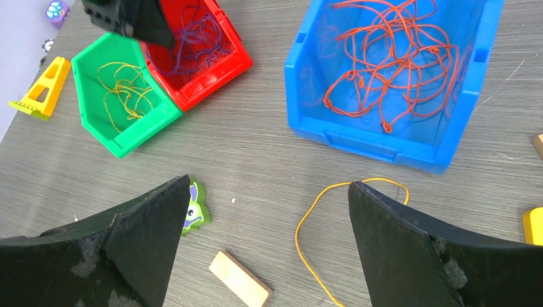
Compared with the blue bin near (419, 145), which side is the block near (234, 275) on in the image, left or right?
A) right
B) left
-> B
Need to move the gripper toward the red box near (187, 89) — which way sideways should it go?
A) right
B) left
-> B
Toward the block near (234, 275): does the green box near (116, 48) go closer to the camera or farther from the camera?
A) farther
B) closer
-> B
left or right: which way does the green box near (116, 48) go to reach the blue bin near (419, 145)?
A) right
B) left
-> A
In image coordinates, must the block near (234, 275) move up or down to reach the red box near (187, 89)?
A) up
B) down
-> A
